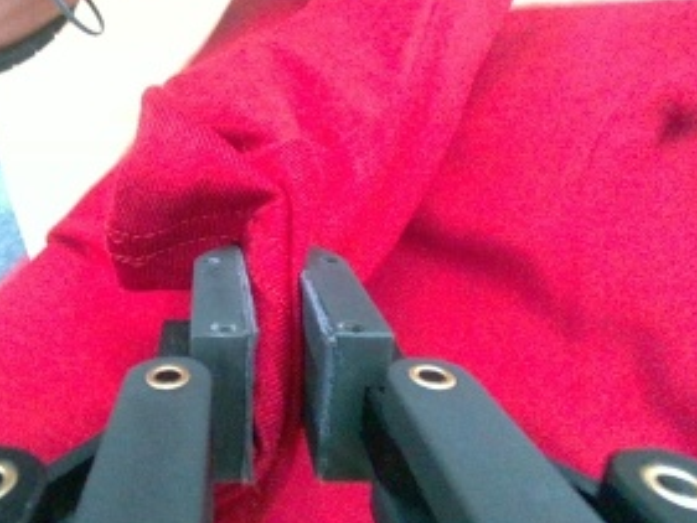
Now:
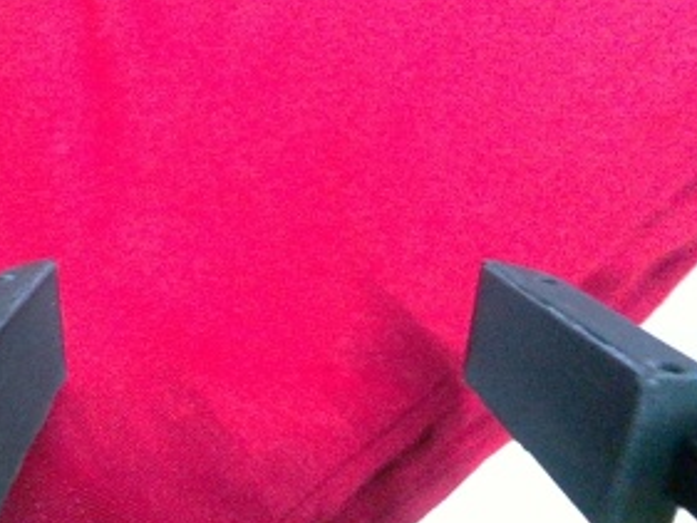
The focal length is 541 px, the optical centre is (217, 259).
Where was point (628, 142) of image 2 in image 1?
out of view
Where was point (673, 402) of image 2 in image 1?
on the gripper
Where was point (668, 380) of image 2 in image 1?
on the gripper
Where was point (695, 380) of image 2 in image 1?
on the gripper
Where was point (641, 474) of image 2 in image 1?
on the gripper
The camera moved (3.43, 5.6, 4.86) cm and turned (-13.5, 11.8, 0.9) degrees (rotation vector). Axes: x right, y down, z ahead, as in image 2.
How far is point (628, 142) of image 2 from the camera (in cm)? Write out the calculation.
Match in image 1: out of view, so can't triangulate
Estimated depth ~ 15.1 cm
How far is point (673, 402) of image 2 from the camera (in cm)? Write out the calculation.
Match in image 1: it moves with the camera, so can't triangulate
Estimated depth ~ 6.2 cm
